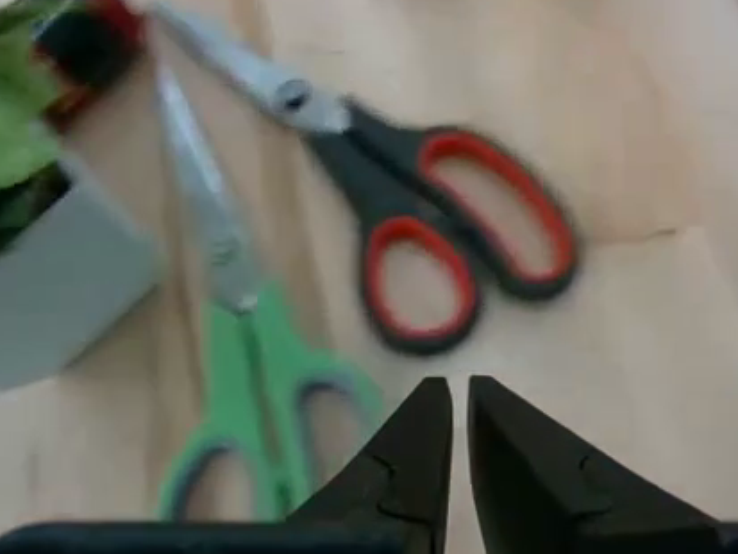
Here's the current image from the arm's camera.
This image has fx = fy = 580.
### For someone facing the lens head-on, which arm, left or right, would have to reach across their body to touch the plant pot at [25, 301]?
left

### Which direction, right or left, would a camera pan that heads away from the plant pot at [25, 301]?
right

